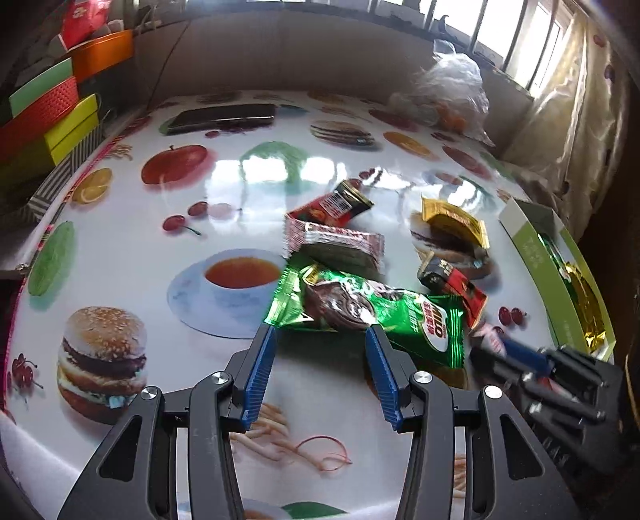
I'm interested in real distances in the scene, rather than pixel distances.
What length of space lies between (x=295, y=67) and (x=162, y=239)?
1.557 ft

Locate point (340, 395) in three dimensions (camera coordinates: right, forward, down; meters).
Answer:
(0.013, 0.126, 0.072)

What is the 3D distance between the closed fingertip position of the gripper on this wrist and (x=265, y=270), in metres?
0.060

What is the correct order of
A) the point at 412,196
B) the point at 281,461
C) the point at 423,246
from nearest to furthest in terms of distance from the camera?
the point at 281,461, the point at 423,246, the point at 412,196

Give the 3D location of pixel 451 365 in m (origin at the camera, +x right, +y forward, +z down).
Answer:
(0.083, 0.129, 0.060)

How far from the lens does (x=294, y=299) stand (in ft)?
0.457

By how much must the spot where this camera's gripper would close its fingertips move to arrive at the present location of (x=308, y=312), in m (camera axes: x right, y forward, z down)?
(-0.005, 0.003, -0.011)

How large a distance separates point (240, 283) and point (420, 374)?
122 millimetres

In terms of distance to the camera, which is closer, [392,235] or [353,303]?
[353,303]

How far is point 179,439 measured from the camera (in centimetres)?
9.7

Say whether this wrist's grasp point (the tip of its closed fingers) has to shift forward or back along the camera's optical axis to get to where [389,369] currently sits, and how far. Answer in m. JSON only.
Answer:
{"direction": "back", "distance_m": 0.048}

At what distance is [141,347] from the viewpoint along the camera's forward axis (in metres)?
0.119

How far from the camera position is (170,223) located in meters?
0.177

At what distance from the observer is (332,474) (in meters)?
0.099

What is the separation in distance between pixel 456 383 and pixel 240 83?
0.606 metres

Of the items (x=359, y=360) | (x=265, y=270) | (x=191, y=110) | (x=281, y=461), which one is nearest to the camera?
(x=281, y=461)

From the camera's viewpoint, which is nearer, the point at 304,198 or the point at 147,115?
the point at 304,198

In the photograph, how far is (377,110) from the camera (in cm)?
40.8

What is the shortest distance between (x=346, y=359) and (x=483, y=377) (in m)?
0.107

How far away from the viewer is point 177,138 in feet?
0.848

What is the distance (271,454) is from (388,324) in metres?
0.098

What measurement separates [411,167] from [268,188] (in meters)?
0.185

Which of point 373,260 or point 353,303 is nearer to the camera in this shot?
point 353,303

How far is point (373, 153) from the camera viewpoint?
283mm

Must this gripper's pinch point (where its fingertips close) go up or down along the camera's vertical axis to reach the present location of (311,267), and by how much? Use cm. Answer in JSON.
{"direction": "up", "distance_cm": 3.6}

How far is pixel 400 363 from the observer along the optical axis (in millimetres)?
85

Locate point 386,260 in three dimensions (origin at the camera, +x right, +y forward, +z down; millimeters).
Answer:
(52, 185, -6)
